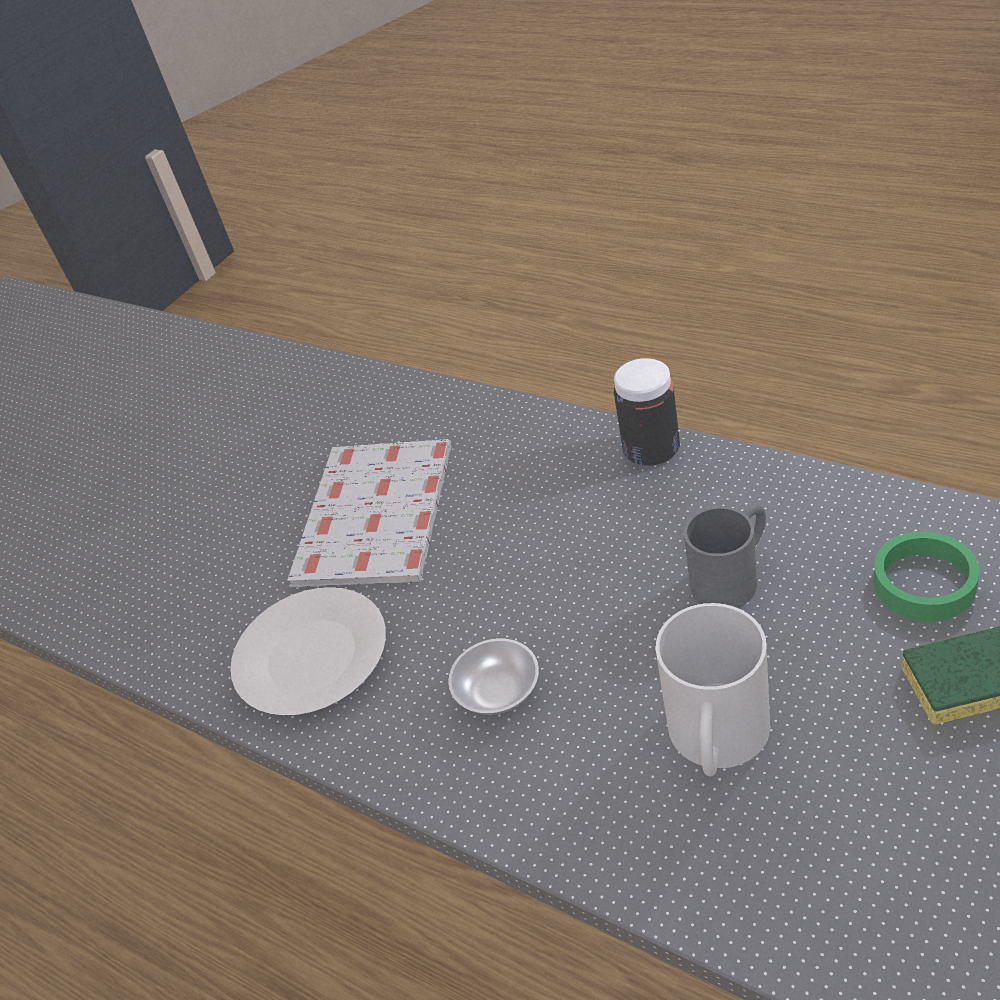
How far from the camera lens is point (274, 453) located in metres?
1.405

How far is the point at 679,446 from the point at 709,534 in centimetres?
18.5

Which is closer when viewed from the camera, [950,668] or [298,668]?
[950,668]

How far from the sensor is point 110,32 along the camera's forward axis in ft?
9.302

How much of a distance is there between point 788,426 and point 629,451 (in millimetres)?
1186

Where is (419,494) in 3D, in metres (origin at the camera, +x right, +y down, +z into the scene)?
(-0.093, -0.006, 1.278)

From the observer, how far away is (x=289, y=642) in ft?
3.806

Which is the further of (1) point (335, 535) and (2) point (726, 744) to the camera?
(1) point (335, 535)

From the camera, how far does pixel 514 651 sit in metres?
1.077

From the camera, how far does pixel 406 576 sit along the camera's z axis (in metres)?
1.192

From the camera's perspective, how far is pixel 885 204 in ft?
9.407

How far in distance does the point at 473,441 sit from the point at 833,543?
1.472 feet

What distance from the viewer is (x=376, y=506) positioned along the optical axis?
4.190 feet

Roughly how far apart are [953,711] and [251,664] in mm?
672

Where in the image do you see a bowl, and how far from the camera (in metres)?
(493, 676), 1.076 metres

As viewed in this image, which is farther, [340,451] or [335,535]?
[340,451]

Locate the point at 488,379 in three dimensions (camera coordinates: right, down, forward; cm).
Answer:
(-2.8, -29.0, 265.7)

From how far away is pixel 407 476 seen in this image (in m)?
1.305
